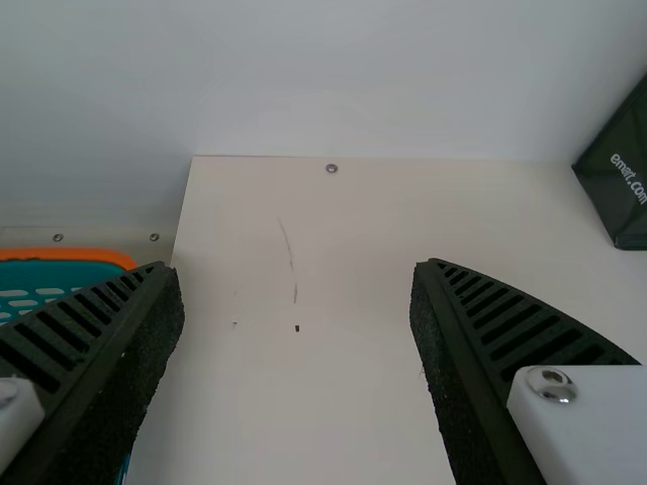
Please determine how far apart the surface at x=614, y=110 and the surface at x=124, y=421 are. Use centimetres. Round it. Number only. 54
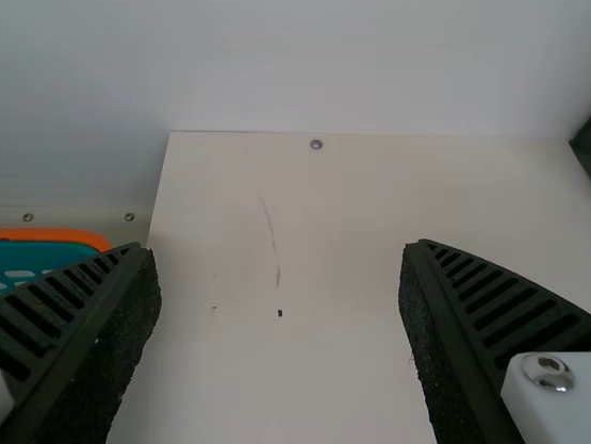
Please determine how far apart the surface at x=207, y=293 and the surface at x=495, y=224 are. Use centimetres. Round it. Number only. 30
